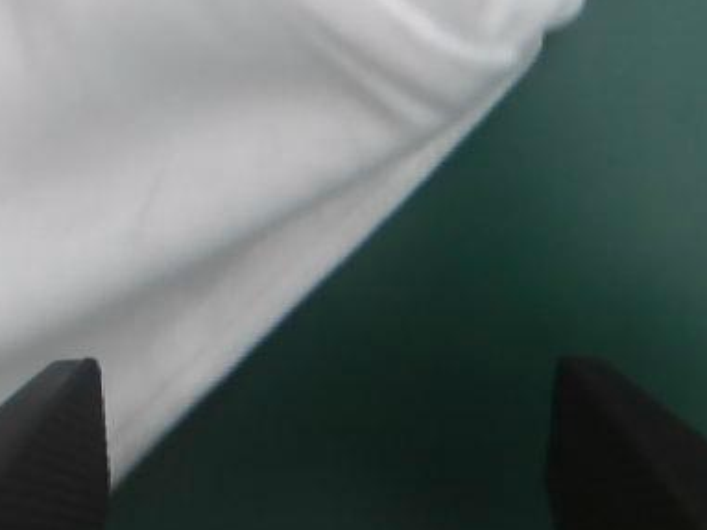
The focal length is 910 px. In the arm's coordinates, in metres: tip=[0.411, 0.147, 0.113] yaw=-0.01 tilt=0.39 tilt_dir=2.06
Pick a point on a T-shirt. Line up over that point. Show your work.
T-shirt: pixel (93, 61)
Spot straight below the gripper: (350, 376)
Error right in the image ≈ -0.035 m
Error up in the image ≈ 0.050 m
Image right, in the arm's axes = (cos(yaw), sin(yaw)) = (cos(-0.01), sin(-0.01)) = (1.000, -0.010)
Image up, in the arm's axes = (-sin(yaw), cos(yaw)) = (0.010, 1.000)
Move = error right × image right + error up × image up = -0.035 × (1.000, -0.010) + 0.050 × (0.010, 1.000) = (-0.035, 0.050) m
Goal = tip + move = (0.411, 0.147) + (-0.035, 0.050) = (0.376, 0.197) m
Distance to move = √((-0.035)² + 0.050²) = 0.061 m
Lined up before the move (within 0.02 m)? 0.061 ≥ 0.02, so no
